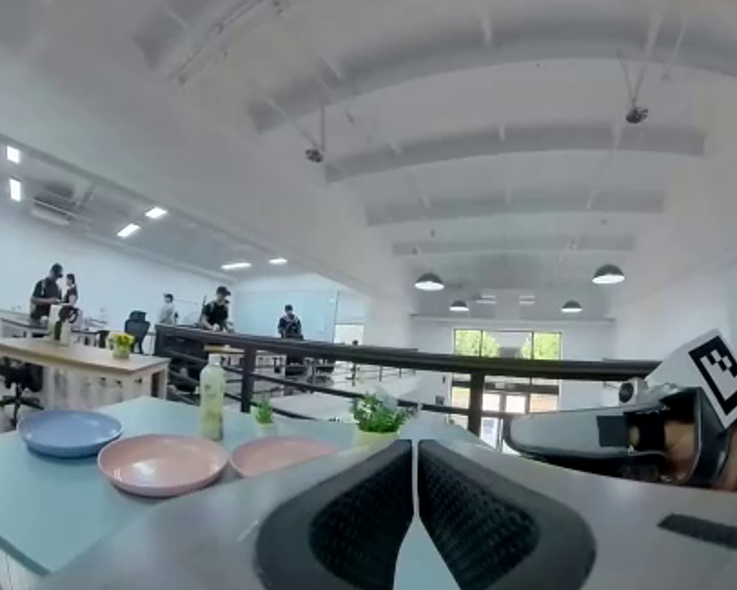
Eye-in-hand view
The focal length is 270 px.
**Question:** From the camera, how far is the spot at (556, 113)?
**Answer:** 244cm

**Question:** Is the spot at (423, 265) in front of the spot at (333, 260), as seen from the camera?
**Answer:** No

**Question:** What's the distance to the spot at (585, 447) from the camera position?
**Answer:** 11cm

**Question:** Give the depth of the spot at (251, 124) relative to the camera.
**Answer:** 315cm

